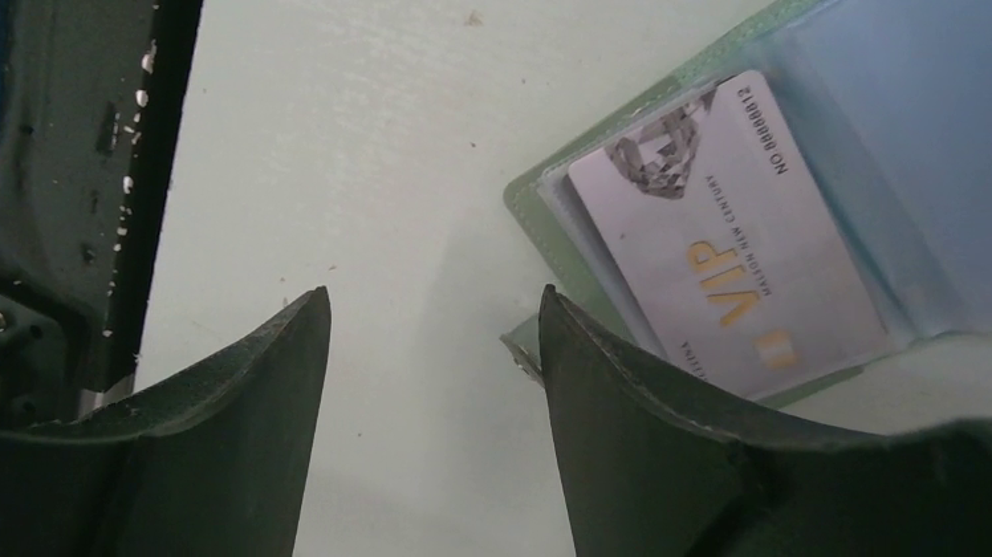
The object referred to as the silvery credit card is roughly 92 mm long.
